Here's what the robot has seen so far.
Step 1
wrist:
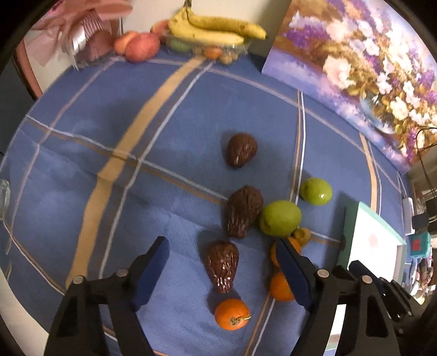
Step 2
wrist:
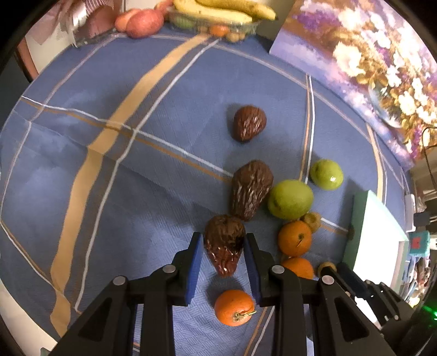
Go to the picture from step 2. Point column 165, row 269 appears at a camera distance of 3.0 inches.
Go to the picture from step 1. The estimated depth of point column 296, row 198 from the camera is 8.2 inches.
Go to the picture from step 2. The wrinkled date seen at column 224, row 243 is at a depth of 4.9 inches.
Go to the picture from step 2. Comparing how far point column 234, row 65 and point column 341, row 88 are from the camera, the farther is point column 341, row 88.
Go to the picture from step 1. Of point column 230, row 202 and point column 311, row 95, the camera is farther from point column 311, row 95.
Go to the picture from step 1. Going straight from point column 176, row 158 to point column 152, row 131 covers 2.1 inches.
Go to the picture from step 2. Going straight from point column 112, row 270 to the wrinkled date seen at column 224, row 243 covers 4.4 inches.
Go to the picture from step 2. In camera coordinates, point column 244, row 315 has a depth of 4.4 inches.
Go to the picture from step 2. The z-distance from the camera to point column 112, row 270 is 4.8 inches.
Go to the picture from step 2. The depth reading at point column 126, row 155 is 5.8 inches.
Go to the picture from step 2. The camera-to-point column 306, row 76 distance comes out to 9.8 inches.
